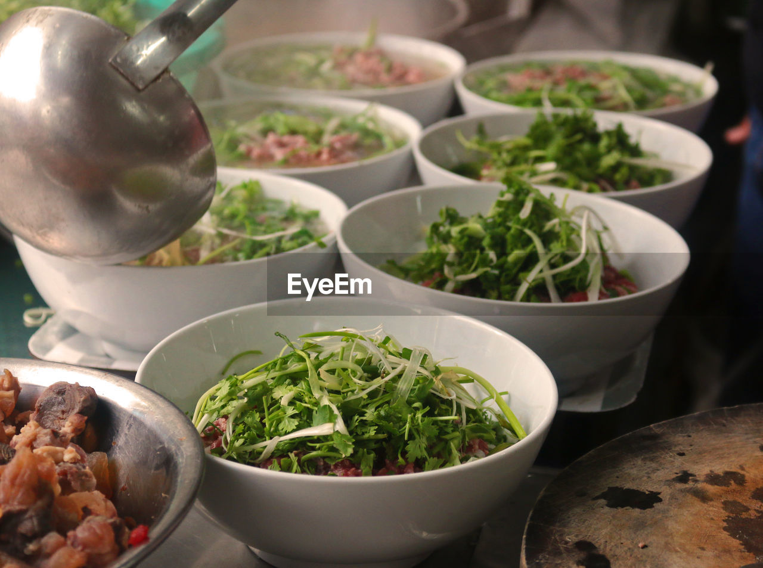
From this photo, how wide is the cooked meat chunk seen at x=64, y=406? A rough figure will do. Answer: Approximately 3 centimeters.
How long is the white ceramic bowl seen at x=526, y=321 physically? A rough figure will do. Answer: Approximately 19 centimeters.
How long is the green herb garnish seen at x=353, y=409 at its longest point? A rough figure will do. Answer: Approximately 14 centimeters.
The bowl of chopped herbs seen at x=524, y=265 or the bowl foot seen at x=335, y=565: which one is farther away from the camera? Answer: The bowl of chopped herbs.
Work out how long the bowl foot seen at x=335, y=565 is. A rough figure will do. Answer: Approximately 8 centimeters.
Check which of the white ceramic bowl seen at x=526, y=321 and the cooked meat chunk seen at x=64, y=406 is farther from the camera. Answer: The white ceramic bowl.
